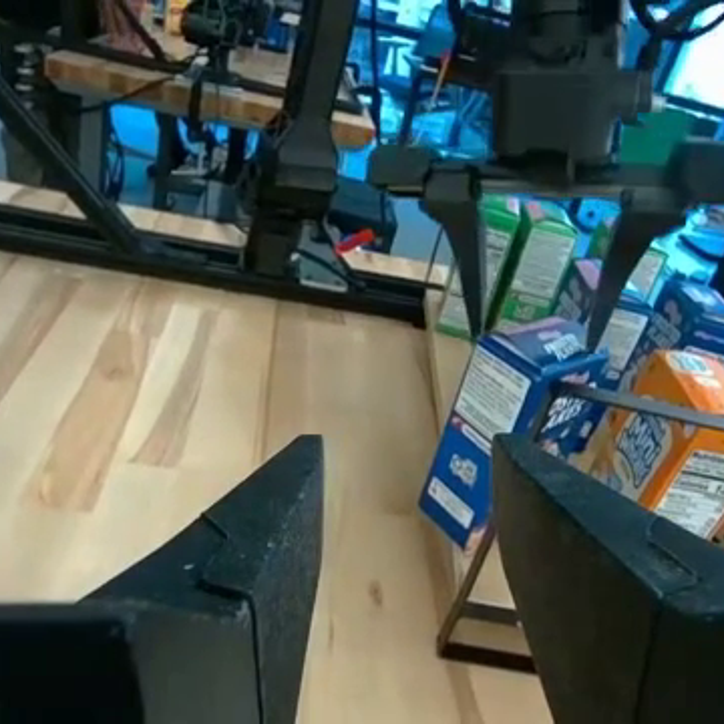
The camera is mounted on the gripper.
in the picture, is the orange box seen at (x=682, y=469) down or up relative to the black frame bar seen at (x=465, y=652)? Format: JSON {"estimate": "up"}
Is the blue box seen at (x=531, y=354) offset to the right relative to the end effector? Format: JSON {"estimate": true}
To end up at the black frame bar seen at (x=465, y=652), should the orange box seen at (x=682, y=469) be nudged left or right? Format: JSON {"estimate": "left"}
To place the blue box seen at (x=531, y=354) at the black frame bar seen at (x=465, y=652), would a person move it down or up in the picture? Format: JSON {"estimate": "down"}
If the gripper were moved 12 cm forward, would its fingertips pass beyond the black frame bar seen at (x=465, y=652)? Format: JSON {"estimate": false}
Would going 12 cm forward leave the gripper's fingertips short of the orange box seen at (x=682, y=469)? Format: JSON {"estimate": true}
